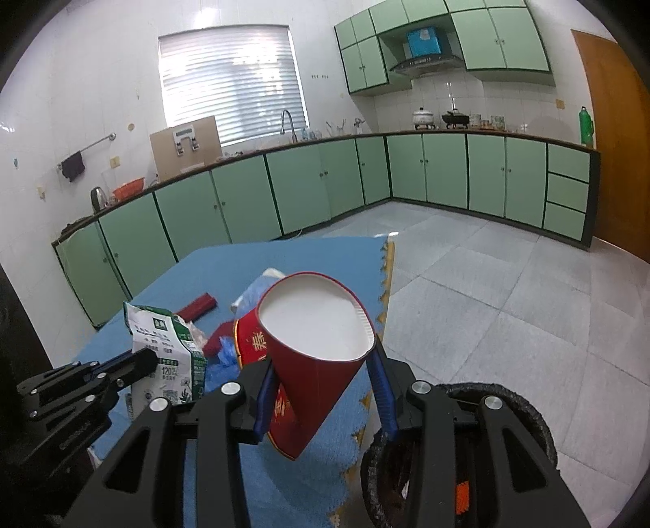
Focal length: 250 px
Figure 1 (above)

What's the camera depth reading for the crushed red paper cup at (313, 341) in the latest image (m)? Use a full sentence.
Measured from the camera, the crushed red paper cup at (313, 341) in the latest image is 0.09 m away.
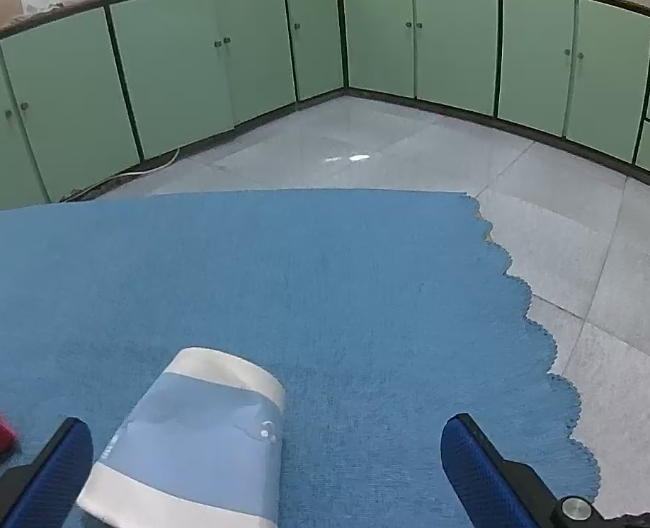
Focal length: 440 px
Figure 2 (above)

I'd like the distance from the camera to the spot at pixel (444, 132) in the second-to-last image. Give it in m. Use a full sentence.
The spot at pixel (444, 132) in the second-to-last image has a depth from the camera of 1.75 m.
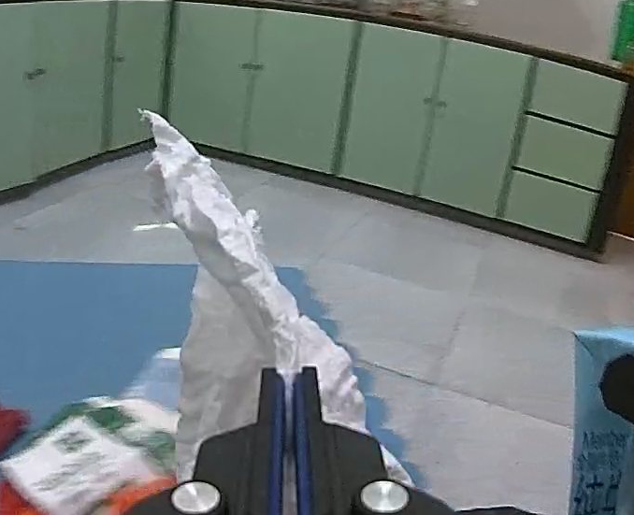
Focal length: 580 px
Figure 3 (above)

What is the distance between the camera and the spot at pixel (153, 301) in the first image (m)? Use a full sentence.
The spot at pixel (153, 301) in the first image is at a depth of 0.45 m.
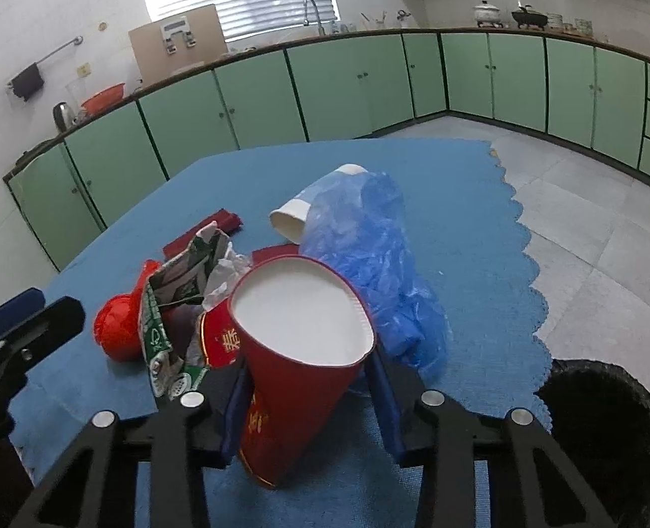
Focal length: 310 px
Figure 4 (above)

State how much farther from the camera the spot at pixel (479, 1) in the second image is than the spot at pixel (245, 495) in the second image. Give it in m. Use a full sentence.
From the viewpoint, the spot at pixel (479, 1) in the second image is farther than the spot at pixel (245, 495) in the second image by approximately 1.56 m.
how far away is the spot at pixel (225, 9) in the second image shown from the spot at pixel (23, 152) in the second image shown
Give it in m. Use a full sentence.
Between the spot at pixel (23, 152) in the second image shown and the spot at pixel (225, 9) in the second image shown, the distance is 1.04 m.
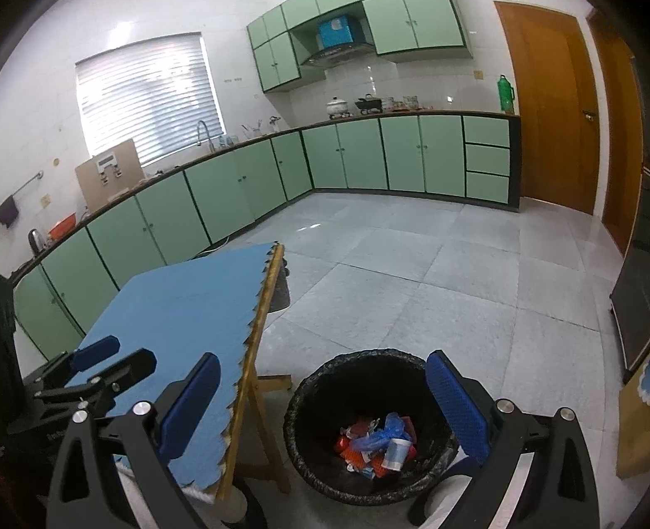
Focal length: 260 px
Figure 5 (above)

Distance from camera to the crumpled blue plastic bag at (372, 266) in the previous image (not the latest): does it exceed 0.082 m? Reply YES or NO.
YES
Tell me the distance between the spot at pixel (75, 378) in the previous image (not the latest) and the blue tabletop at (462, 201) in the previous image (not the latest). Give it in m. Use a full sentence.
The spot at pixel (75, 378) in the previous image (not the latest) and the blue tabletop at (462, 201) in the previous image (not the latest) are 0.38 m apart.
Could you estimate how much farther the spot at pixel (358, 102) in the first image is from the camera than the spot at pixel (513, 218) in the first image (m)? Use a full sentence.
The range offset of the spot at pixel (358, 102) in the first image beyond the spot at pixel (513, 218) in the first image is 0.98 m.
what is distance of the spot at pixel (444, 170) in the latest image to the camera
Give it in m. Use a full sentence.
The distance between the camera and the spot at pixel (444, 170) in the latest image comes out to 1.85 m.
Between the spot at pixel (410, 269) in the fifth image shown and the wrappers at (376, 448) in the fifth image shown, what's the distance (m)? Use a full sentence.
The spot at pixel (410, 269) in the fifth image shown and the wrappers at (376, 448) in the fifth image shown sit about 0.96 m from each other.
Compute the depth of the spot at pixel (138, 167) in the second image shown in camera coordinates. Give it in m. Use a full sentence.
The camera sees the spot at pixel (138, 167) in the second image shown at a depth of 1.67 m.
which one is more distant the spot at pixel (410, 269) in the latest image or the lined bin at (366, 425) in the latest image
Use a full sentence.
Comparing the spot at pixel (410, 269) in the latest image with the lined bin at (366, 425) in the latest image, the object at greater depth is the spot at pixel (410, 269) in the latest image.
